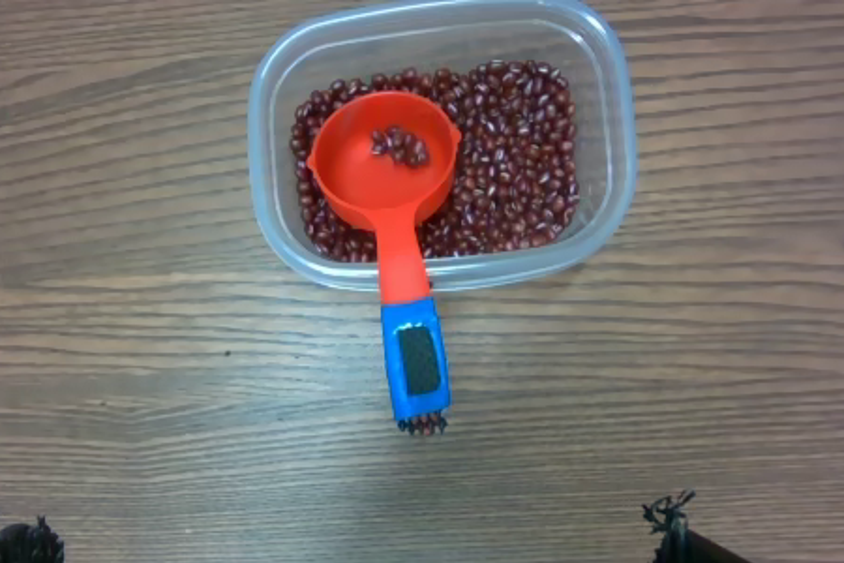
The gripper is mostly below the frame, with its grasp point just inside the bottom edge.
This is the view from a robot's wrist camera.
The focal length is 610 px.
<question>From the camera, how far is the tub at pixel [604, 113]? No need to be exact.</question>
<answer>10 in from the camera.</answer>
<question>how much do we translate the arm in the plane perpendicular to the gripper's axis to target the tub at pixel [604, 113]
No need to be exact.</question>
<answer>The offset is 4 in to the right and 2 in up.</answer>
